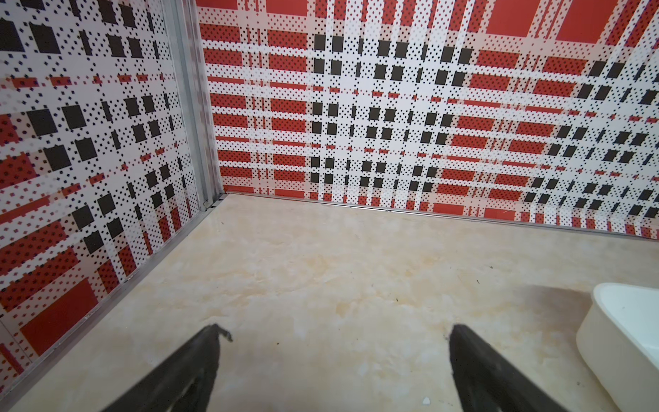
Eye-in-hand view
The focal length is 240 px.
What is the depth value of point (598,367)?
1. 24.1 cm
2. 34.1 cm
1
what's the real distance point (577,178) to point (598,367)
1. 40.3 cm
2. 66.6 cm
1
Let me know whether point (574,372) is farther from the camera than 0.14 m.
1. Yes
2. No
1
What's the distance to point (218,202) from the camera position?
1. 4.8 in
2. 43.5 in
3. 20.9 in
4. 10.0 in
3
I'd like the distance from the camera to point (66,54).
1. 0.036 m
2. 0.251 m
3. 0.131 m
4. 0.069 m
2
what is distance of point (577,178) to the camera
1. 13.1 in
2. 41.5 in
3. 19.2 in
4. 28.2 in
3
